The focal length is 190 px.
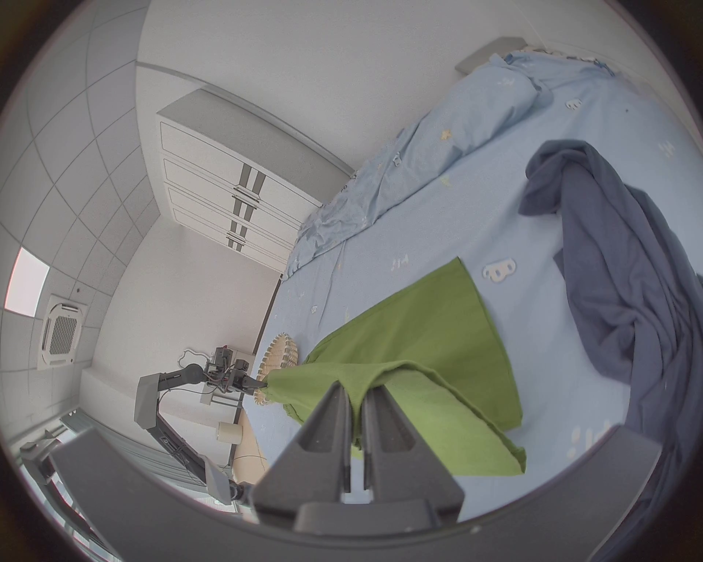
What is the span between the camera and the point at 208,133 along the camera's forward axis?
2.963 ft

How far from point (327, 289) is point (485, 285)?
527mm

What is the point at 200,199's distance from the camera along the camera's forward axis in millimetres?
1490

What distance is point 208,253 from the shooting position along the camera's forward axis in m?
2.889

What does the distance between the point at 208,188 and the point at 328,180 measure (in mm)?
1095

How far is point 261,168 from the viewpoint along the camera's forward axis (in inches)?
44.66

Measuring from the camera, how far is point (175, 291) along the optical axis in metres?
2.574

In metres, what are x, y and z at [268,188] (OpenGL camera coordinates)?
(-0.628, 0.715, -1.296)

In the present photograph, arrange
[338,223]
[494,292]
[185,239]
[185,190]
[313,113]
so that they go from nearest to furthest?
[494,292]
[338,223]
[313,113]
[185,190]
[185,239]

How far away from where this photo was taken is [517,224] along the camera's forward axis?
227mm

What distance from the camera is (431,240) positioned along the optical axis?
372 mm

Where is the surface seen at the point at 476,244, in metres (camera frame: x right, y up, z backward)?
(0.210, 0.063, -0.278)

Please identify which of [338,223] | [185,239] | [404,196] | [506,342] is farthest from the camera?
[185,239]

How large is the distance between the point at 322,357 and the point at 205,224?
2.338 m

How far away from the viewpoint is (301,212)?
148.5 cm

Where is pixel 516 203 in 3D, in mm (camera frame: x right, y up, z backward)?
(270, 128, -232)

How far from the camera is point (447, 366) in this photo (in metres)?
0.229

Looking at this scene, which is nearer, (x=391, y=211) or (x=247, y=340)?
(x=391, y=211)

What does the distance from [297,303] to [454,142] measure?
873 mm

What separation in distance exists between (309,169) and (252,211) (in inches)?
25.94

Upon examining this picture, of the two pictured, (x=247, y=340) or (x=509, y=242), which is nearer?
(x=509, y=242)

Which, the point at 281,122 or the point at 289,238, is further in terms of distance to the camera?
the point at 289,238

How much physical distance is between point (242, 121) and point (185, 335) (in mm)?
3380
